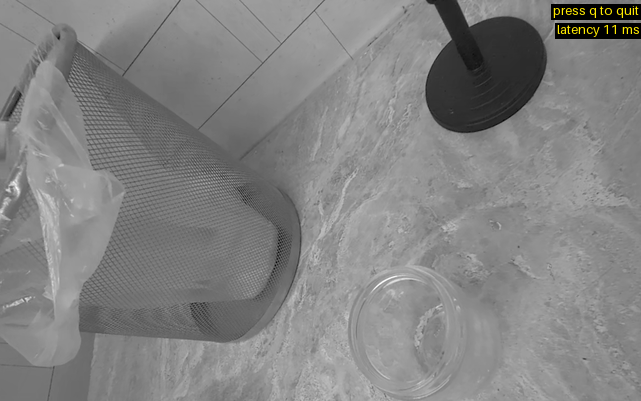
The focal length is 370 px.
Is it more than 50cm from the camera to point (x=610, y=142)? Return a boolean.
False
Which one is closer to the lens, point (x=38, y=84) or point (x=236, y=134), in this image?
Point (x=38, y=84).
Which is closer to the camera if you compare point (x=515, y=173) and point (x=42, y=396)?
Point (x=515, y=173).
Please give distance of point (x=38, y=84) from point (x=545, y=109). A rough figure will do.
39cm.
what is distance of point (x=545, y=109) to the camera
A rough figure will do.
33cm.
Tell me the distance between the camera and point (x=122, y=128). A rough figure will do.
31cm.
